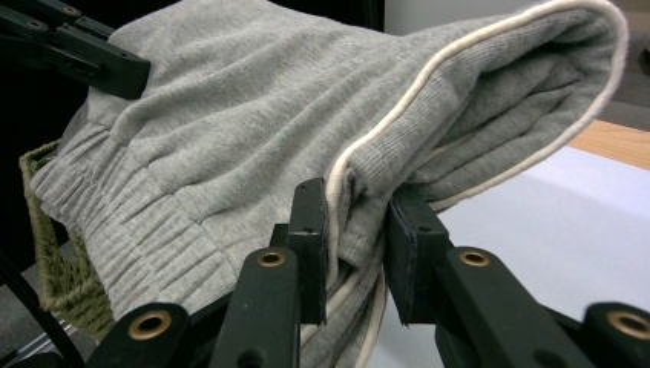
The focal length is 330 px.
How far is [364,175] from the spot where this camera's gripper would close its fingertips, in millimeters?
32

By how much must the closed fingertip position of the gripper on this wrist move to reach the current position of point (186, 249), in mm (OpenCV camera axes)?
(-60, 18, 10)

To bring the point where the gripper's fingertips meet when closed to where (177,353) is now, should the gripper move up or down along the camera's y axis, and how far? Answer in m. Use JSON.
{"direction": "down", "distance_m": 0.020}

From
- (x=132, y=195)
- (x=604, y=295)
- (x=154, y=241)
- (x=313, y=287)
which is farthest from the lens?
(x=604, y=295)

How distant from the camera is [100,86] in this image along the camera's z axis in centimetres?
16.7

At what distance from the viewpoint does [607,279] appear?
266mm

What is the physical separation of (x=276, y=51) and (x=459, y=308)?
0.119 metres

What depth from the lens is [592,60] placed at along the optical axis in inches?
3.37

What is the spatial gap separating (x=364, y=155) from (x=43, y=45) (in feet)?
0.546

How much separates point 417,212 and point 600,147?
437 millimetres

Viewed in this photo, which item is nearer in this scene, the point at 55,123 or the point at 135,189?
the point at 135,189

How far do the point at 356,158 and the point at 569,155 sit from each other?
0.392 metres

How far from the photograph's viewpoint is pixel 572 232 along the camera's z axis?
302mm

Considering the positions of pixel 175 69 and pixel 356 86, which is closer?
pixel 356 86

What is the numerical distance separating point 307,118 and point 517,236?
0.283 meters

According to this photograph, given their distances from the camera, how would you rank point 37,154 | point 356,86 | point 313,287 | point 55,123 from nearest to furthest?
point 313,287 → point 356,86 → point 37,154 → point 55,123

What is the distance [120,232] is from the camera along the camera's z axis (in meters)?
0.144

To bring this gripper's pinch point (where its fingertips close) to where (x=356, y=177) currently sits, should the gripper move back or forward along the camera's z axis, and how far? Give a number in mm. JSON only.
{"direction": "back", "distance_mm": 29}

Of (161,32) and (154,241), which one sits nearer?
(154,241)

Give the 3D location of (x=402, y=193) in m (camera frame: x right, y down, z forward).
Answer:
(0.021, 0.003, 0.090)

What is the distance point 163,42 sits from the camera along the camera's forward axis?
0.171m

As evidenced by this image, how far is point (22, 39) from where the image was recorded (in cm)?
14.9

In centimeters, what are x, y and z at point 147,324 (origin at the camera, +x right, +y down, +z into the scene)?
(-3.0, 2.4, 5.7)

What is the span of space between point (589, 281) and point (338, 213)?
0.289m

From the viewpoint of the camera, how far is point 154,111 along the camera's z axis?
0.534 feet

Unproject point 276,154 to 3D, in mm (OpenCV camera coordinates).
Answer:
(-16, -10, 113)

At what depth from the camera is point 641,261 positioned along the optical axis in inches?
10.69
